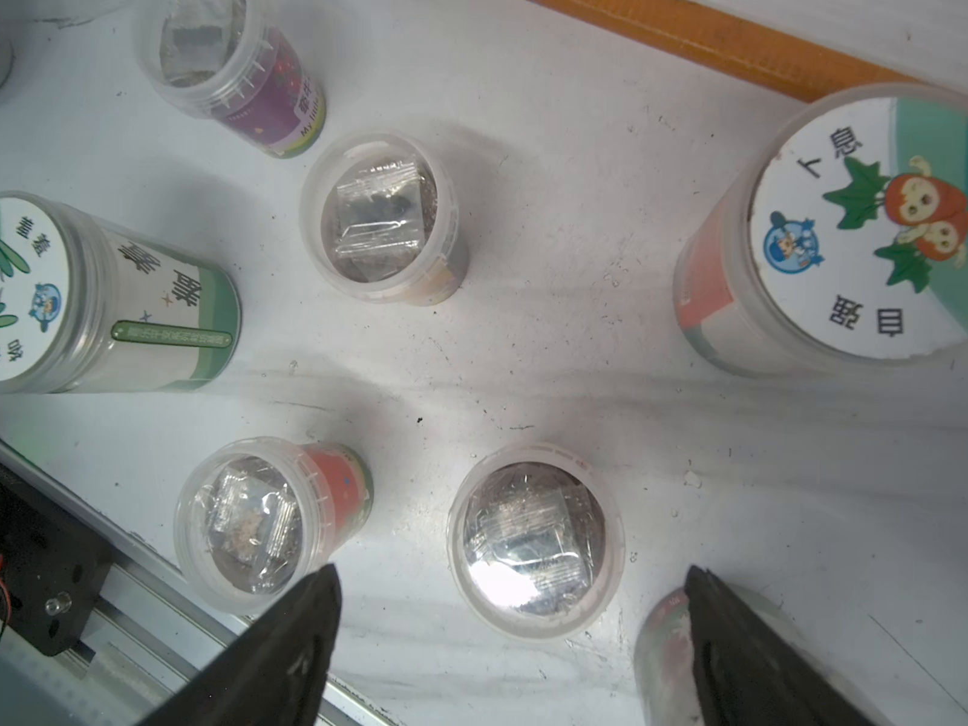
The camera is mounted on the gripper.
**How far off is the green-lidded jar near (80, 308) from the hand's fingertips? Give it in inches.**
I estimate 8.3 in.

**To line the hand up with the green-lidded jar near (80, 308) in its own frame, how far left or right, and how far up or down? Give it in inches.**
It's 7.3 in to the left and 1.2 in up in the gripper's frame.

